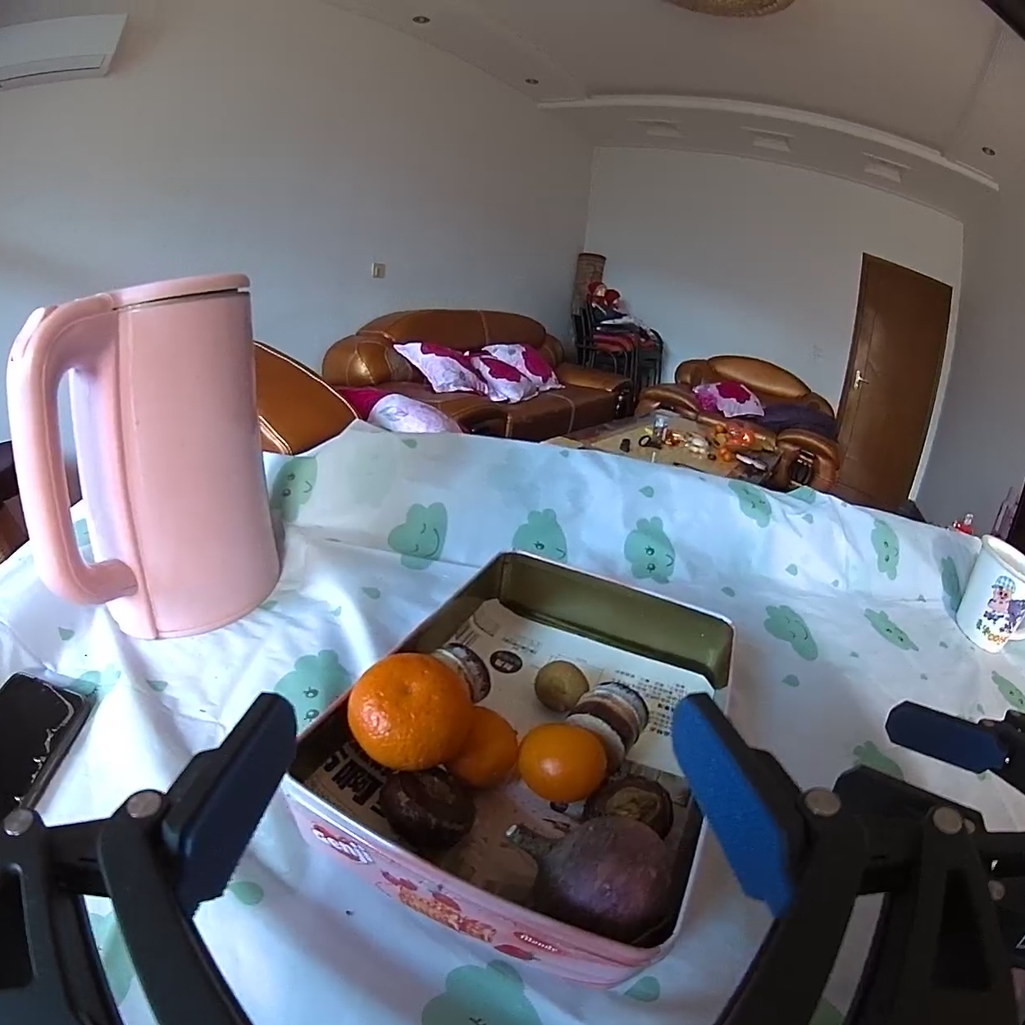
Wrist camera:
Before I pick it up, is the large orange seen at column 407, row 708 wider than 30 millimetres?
Yes.
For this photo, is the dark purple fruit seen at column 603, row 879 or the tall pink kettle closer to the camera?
The dark purple fruit.
